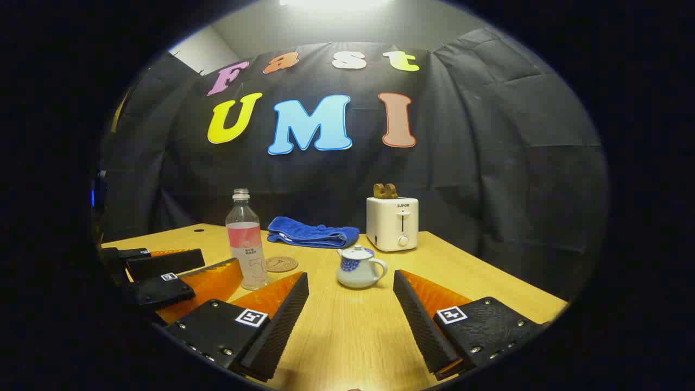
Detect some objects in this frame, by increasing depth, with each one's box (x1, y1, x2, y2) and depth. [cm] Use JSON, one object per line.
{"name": "clear plastic bottle", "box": [225, 188, 269, 290], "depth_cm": 23.5}
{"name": "white blue teapot", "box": [337, 245, 388, 288], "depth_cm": 28.4}
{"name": "round wooden coaster", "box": [266, 256, 298, 273], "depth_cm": 36.9}
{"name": "white toaster", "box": [366, 197, 419, 251], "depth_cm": 45.5}
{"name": "blue towel", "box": [268, 217, 359, 248], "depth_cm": 59.5}
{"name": "yellow letter U", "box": [208, 93, 262, 144], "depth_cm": 60.7}
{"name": "blue letter M", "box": [268, 95, 352, 155], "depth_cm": 65.3}

